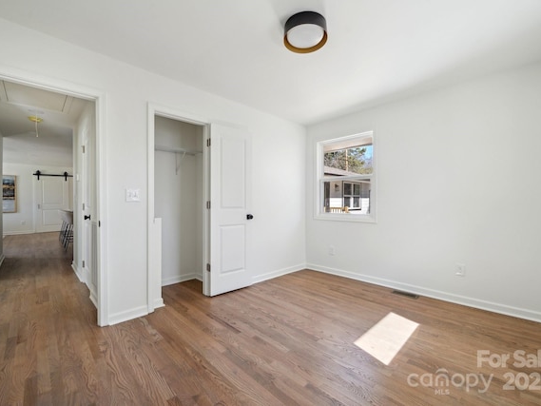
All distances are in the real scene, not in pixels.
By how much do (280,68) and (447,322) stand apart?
2.90 meters

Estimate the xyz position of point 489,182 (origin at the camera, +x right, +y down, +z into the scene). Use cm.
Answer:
(225, -21, 269)

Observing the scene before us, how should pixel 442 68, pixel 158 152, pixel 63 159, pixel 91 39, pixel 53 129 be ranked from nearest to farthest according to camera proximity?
1. pixel 91 39
2. pixel 442 68
3. pixel 158 152
4. pixel 53 129
5. pixel 63 159

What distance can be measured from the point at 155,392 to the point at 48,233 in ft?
31.7

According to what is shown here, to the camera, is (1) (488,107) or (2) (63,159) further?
(2) (63,159)

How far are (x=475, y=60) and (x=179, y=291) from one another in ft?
13.1

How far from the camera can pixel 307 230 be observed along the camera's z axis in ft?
14.5

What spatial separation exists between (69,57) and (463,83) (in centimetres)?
383

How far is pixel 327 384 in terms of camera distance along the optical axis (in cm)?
162

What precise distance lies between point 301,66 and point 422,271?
271 cm

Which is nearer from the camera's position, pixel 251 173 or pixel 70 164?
pixel 251 173

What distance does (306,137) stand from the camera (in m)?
4.44

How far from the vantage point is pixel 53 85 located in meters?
2.12

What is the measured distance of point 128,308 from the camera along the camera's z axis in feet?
8.27

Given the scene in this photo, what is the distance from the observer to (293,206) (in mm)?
4238

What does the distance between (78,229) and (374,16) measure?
4.60m

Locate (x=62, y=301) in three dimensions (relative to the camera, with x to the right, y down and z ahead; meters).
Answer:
(-2.32, 1.10, 2.92)

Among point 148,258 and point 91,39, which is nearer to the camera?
point 91,39

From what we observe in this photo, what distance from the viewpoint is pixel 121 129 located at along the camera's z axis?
8.12 ft

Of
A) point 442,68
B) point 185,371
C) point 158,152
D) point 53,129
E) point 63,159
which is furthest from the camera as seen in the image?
point 63,159

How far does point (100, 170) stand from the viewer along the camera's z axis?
2.36m

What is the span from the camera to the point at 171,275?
3615 millimetres

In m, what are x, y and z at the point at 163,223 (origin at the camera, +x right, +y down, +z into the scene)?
(-1.48, 0.29, 3.60)
